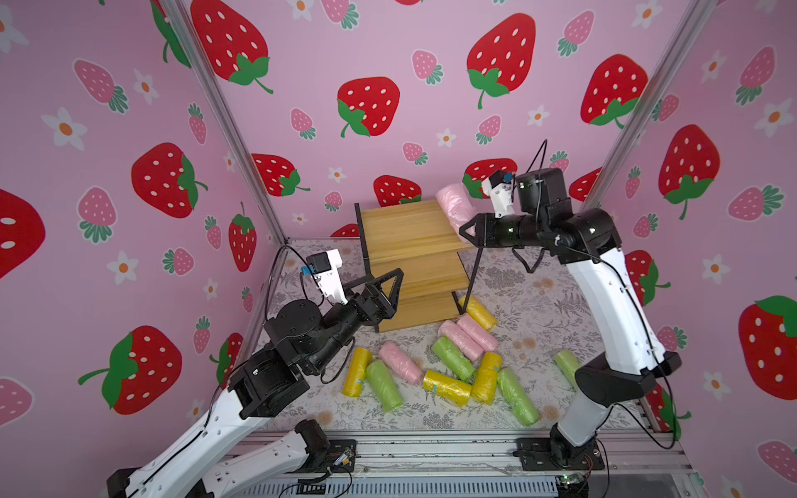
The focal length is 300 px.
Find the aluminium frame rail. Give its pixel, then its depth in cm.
(389, 464), 74.6 cm
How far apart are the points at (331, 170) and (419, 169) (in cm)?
30.0
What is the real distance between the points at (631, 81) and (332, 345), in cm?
102.6
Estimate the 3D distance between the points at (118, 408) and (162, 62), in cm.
73.4
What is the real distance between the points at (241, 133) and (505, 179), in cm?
82.0
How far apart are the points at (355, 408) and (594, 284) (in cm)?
67.6
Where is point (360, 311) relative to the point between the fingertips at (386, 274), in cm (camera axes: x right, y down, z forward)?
-3.5, 5.6, -8.3
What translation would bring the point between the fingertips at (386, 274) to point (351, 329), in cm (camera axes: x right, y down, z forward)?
-5.0, 8.6, -8.1
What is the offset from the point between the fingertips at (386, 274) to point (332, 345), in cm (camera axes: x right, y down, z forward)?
-7.4, 10.5, -10.3
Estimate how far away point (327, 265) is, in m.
0.48
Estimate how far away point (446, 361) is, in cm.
88.0
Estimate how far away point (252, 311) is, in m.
1.06
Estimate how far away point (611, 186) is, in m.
1.04
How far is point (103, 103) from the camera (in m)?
0.55
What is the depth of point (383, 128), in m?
0.93
